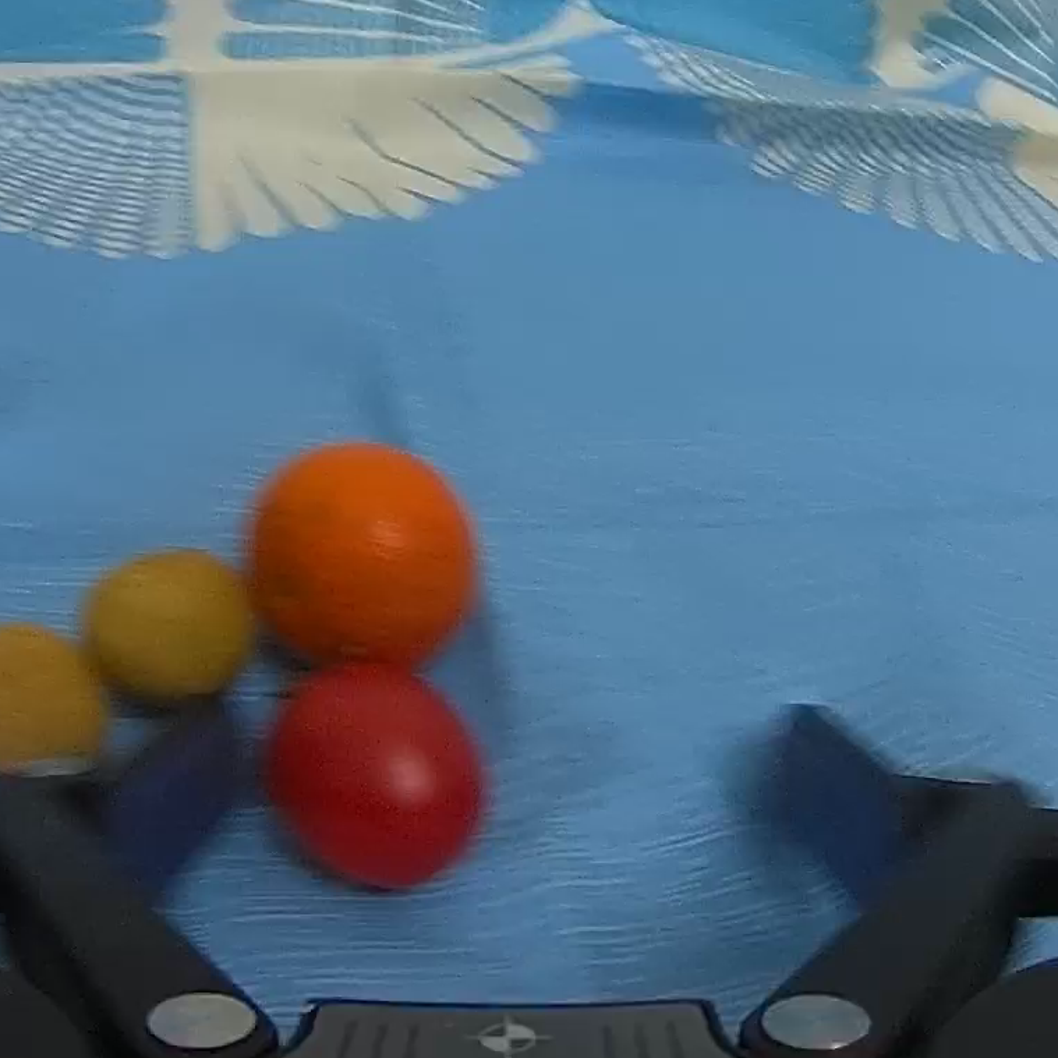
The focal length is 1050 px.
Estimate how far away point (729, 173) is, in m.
0.314
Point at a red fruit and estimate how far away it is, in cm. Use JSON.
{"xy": [378, 775], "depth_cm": 12.9}
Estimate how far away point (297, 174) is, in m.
0.285
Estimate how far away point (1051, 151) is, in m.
0.353
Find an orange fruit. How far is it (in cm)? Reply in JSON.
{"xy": [367, 552], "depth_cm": 14.8}
